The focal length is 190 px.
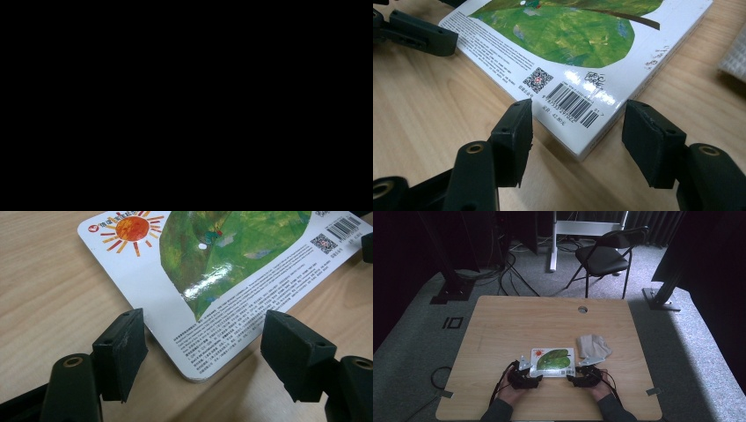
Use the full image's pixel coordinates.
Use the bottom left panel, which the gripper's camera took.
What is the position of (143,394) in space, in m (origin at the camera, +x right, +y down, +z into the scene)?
(-0.021, 0.038, 0.092)

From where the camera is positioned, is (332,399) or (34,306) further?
(34,306)

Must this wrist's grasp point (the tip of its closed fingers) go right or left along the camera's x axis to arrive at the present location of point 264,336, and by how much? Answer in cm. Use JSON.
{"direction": "right", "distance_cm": 2.7}

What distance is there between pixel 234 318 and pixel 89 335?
0.254 feet

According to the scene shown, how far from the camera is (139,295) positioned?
102 mm

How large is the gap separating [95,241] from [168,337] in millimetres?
88

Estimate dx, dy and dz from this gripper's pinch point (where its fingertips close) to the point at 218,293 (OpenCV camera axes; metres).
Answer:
(0.009, -0.021, 0.001)

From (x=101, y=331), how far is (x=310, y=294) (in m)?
0.14

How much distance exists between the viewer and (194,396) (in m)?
0.09

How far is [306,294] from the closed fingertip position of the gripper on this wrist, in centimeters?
7.6

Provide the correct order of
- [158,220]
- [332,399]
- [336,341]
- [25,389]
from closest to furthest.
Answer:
[332,399], [25,389], [336,341], [158,220]

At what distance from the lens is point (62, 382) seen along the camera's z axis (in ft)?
0.17

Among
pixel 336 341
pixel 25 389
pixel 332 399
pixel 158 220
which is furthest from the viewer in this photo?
pixel 158 220

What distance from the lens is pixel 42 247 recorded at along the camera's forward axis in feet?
0.42

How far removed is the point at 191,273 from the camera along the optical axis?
0.378ft

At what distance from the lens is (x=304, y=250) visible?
137 mm

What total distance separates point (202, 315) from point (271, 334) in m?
0.03

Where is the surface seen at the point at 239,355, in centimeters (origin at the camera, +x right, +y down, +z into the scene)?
(3.0, 2.2, 10.5)

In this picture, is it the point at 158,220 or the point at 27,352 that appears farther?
the point at 158,220

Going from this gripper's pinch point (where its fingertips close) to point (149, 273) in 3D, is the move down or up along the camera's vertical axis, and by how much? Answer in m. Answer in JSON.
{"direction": "up", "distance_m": 0.031}

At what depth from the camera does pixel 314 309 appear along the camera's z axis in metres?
0.12

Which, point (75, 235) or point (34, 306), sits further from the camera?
point (75, 235)

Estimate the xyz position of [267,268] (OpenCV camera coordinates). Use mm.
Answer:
(56, -33, 129)

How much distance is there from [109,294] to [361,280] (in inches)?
6.94

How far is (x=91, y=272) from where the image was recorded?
121 mm

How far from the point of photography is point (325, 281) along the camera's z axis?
0.14 metres

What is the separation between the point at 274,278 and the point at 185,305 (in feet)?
0.21
